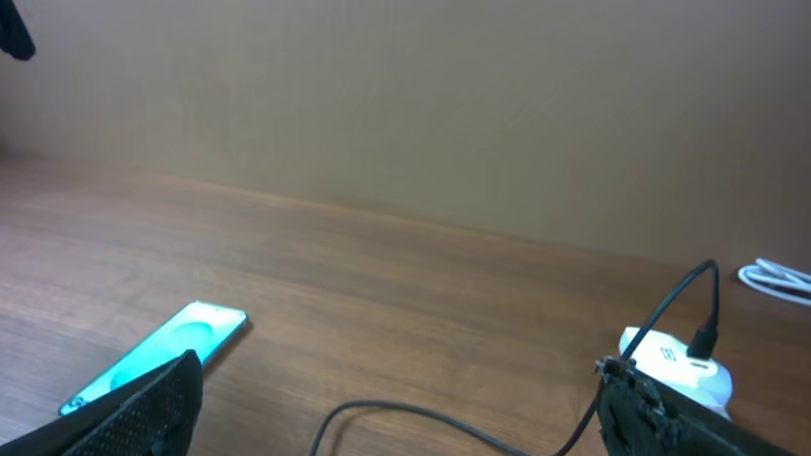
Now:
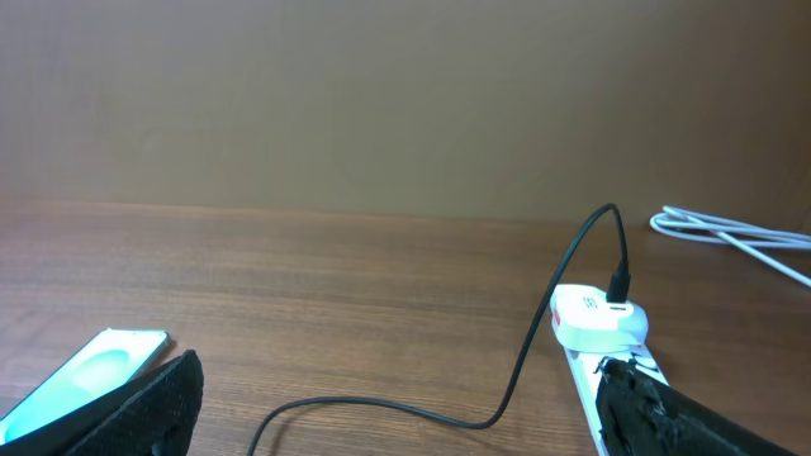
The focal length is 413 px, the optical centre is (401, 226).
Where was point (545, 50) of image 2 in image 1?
[645, 80]
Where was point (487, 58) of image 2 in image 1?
[581, 84]
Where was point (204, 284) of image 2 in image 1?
[280, 272]
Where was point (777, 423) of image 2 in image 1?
out of view
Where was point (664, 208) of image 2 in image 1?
[758, 261]
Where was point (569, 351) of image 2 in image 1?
hidden
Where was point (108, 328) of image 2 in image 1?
[196, 301]
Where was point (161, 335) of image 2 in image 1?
[241, 315]
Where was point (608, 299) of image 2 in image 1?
[689, 354]
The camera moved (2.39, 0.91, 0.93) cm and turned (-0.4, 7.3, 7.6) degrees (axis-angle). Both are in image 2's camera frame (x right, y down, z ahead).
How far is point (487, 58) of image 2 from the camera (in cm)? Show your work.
In image 1: (581, 84)
Lens distortion: small
Without the rotation = (581, 84) rotated by (0.4, -7.3, -7.6) degrees = (503, 69)
Disparity in x = 503 - 487 = 16 px
Pixels from centre = 503 - 401 = 102 px
Depth = (focal length × move right - pixels from centre × move ahead) / disparity = (413 × 2.39 - 102 × 0.93) / 16 = (987.07 - 94.86) / 16 = 892.21 / 16 = 55.8 cm
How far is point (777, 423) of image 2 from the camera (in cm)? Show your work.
In image 1: out of view, so can't triangulate
Estimated depth ≈ 30.9 cm
